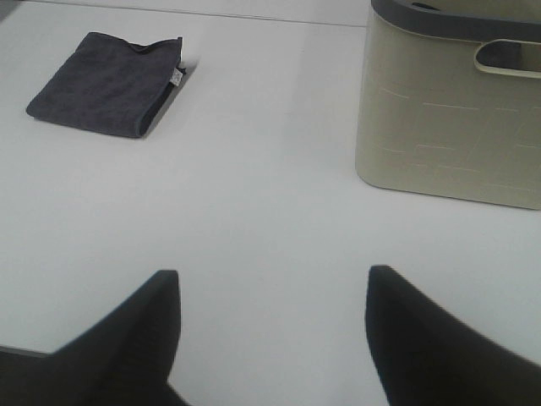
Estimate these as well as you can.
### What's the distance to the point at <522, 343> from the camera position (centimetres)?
36.4

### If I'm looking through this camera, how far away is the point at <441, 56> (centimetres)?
32.2

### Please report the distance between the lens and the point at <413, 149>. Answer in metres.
0.410

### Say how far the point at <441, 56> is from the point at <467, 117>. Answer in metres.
0.068

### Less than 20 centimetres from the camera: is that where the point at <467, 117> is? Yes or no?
no

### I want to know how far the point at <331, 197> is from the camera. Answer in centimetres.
46.7

